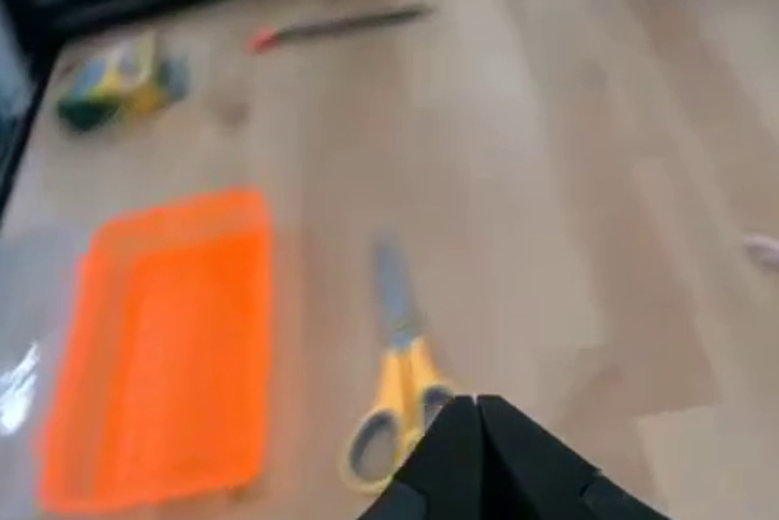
How far apart are the jaw tips and the scissors? Answer: ~0.258 meters
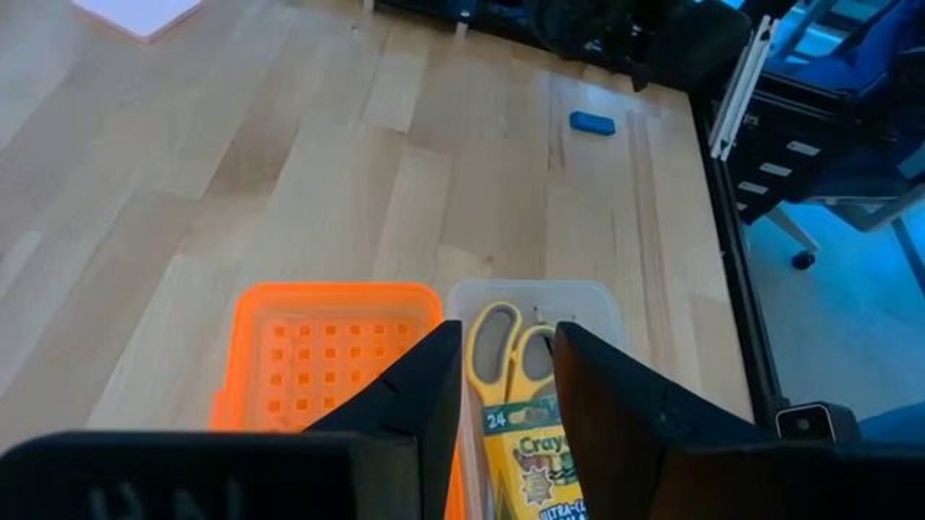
How far apart are the jaw tips and the green-and-yellow crayon box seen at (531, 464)? Answer: ~0.199 meters
